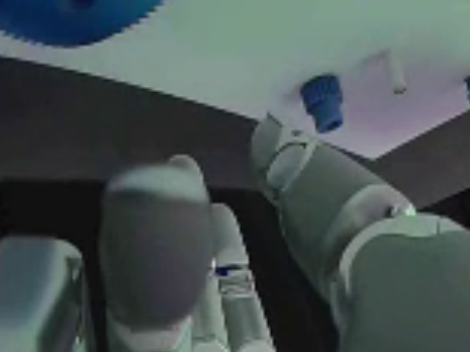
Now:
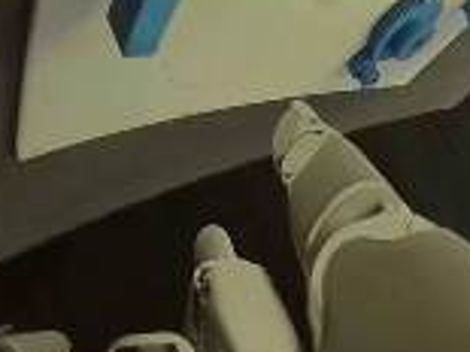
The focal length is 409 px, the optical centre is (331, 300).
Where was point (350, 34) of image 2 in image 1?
[311, 38]
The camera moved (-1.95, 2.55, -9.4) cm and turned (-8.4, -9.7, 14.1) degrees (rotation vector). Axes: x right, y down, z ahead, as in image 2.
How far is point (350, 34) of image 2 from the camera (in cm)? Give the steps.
In image 1: (311, 38)
Lens distortion: too large to triangulate
Depth ≈ 24.8 cm
